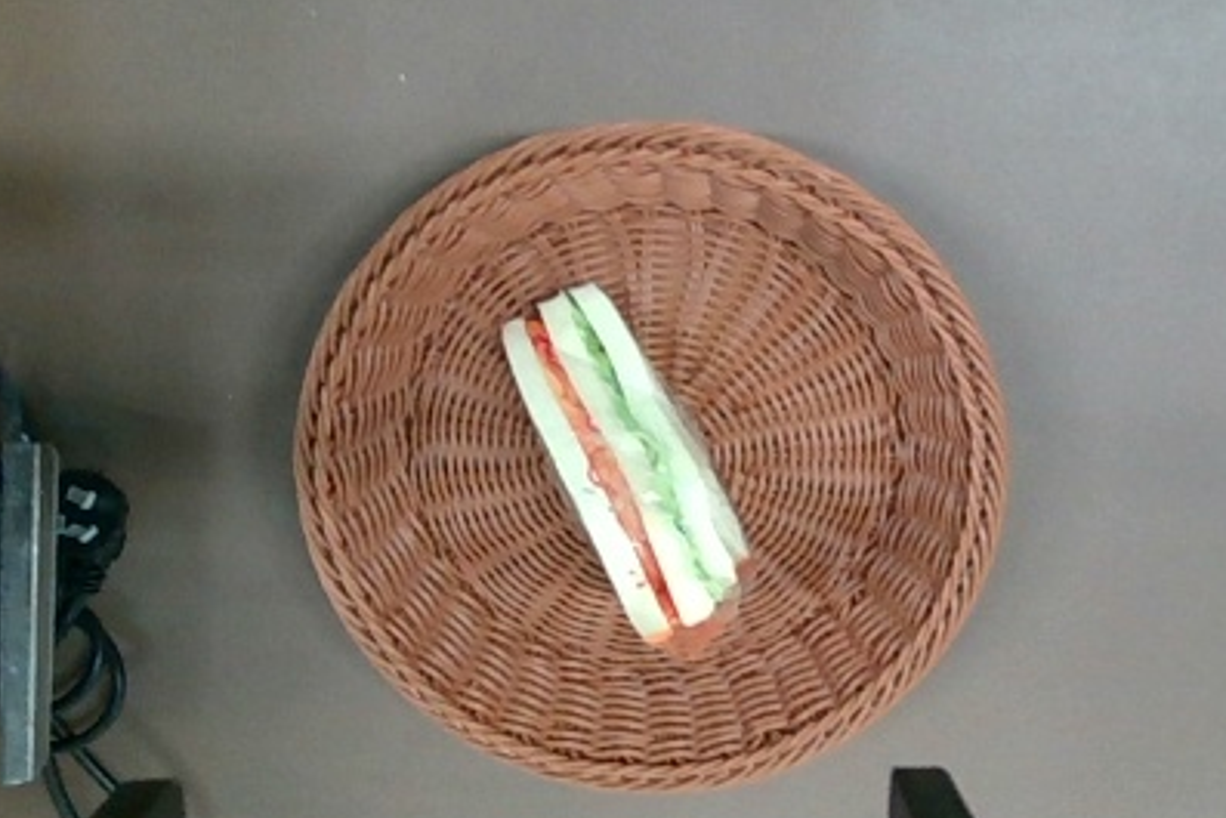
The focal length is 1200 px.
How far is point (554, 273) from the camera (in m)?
0.510
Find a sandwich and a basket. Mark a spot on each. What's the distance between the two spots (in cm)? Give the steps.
Sandwich: pixel (628, 470), depth: about 45.0 cm
Basket: pixel (415, 557), depth: about 53.7 cm
Gap across the image: about 11.0 cm
Depth gap = 53.7 - 45.0 = 8.7 cm
Straight-line distance = sqrt(gap across the image^2 + depth gap^2) = sqrt(11.0^2 + 8.7^2) = 14.0 cm
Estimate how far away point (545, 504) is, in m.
0.540
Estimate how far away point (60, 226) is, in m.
0.518
